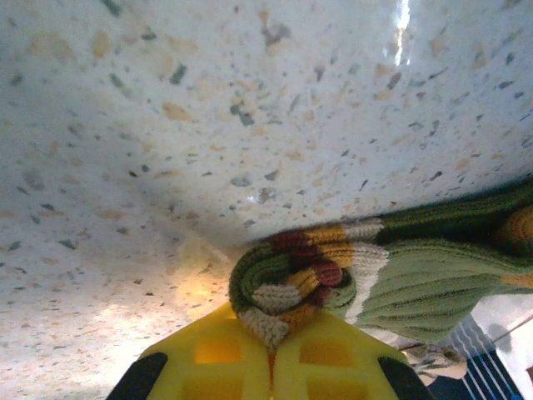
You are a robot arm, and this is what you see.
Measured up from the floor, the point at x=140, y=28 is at zero millimetres.
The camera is forty-two millimetres above the floor.
